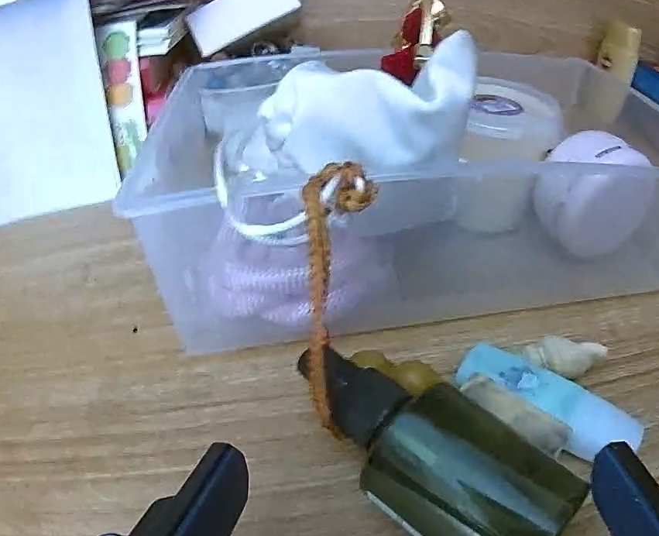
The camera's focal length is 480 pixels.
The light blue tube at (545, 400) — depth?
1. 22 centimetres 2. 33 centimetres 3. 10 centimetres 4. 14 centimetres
4
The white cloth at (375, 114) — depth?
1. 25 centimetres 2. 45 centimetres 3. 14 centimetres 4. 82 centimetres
3
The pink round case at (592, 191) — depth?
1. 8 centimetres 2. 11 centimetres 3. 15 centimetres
3
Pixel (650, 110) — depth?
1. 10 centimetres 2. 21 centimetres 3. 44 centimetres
2
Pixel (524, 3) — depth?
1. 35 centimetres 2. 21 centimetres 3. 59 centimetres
1
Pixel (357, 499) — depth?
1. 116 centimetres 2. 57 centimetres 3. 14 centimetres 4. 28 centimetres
3
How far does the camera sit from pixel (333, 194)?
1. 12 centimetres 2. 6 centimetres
1
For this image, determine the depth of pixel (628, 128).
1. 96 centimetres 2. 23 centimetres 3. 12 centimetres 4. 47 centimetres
2
